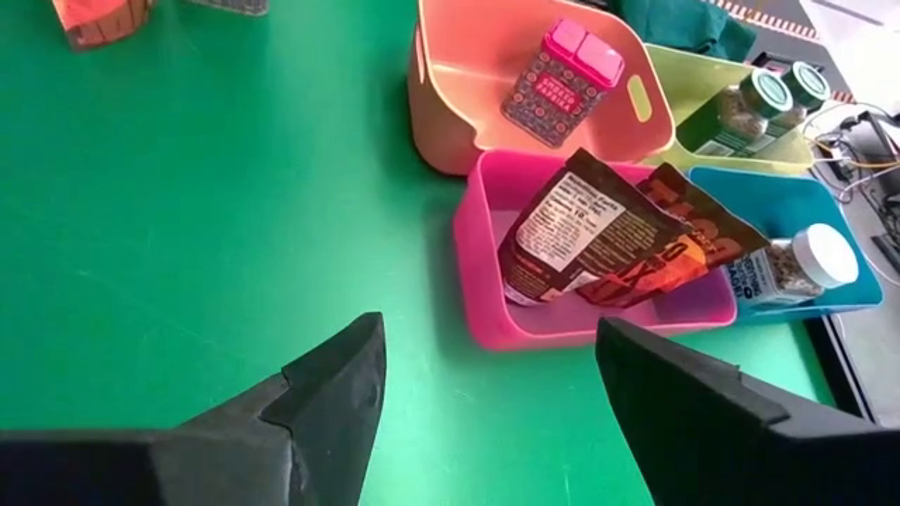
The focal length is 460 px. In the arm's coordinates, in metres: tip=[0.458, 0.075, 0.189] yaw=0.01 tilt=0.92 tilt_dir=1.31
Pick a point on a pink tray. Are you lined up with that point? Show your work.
Pink tray: at (487, 267)
Where the gripper would land, going straight down: (369, 437)
Offset right in the picture ≈ 0.052 m
Offset up in the picture ≈ 0.090 m
Picture right, in the arm's axes = (cos(yaw), sin(yaw)) = (cos(0.01), sin(0.01)) = (1.000, 0.010)
Picture up, in the arm's axes = (-sin(yaw), cos(yaw)) = (-0.010, 1.000)
Move = offset right × picture right + offset up × picture up = 0.052 × (1.000, 0.010) + 0.090 × (-0.010, 1.000) = (0.051, 0.091) m
Goal = tip + move = (0.458, 0.075) + (0.051, 0.091) = (0.509, 0.166) m
Distance to move = √(0.051² + 0.091²) = 0.104 m
Lined up (within 0.02 m)? 0.104 ≥ 0.02, so no
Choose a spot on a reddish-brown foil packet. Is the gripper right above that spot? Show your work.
Reddish-brown foil packet: at (612, 232)
Where the gripper would land, going straight down: (369, 437)
Offset right in the picture ≈ 0.117 m
Offset up in the picture ≈ 0.108 m
Picture right, in the arm's axes = (cos(yaw), sin(yaw)) = (cos(0.01), sin(0.01)) = (1.000, 0.010)
Picture up, in the arm's axes = (-sin(yaw), cos(yaw)) = (-0.010, 1.000)
Move = offset right × picture right + offset up × picture up = 0.117 × (1.000, 0.010) + 0.108 × (-0.010, 1.000) = (0.116, 0.109) m
Goal = tip + move = (0.458, 0.075) + (0.116, 0.109) = (0.574, 0.184) m
Distance to move = √(0.116² + 0.109²) = 0.159 m
Lined up (within 0.02 m)? 0.159 ≥ 0.02, so no
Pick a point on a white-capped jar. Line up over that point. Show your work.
White-capped jar: at (802, 260)
Where the gripper would land, going straight down: (369, 437)
Offset right in the picture ≈ 0.268 m
Offset up in the picture ≈ 0.113 m
Picture right, in the arm's axes = (cos(yaw), sin(yaw)) = (cos(0.01), sin(0.01)) = (1.000, 0.010)
Picture up, in the arm's axes = (-sin(yaw), cos(yaw)) = (-0.010, 1.000)
Move = offset right × picture right + offset up × picture up = 0.268 × (1.000, 0.010) + 0.113 × (-0.010, 1.000) = (0.267, 0.116) m
Goal = tip + move = (0.458, 0.075) + (0.267, 0.116) = (0.725, 0.191) m
Distance to move = √(0.267² + 0.116²) = 0.291 m
Lined up before moving (within 0.02 m)? 0.291 ≥ 0.02, so no
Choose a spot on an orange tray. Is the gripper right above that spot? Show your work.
Orange tray: at (464, 120)
Where the gripper would land, going straight down: (369, 437)
Offset right in the picture ≈ 0.028 m
Offset up in the picture ≈ 0.176 m
Picture right, in the arm's axes = (cos(yaw), sin(yaw)) = (cos(0.01), sin(0.01)) = (1.000, 0.010)
Picture up, in the arm's axes = (-sin(yaw), cos(yaw)) = (-0.010, 1.000)
Move = offset right × picture right + offset up × picture up = 0.028 × (1.000, 0.010) + 0.176 × (-0.010, 1.000) = (0.026, 0.176) m
Goal = tip + move = (0.458, 0.075) + (0.026, 0.176) = (0.484, 0.251) m
Distance to move = √(0.026² + 0.176²) = 0.178 m
Lined up (within 0.02 m)? 0.178 ≥ 0.02, so no
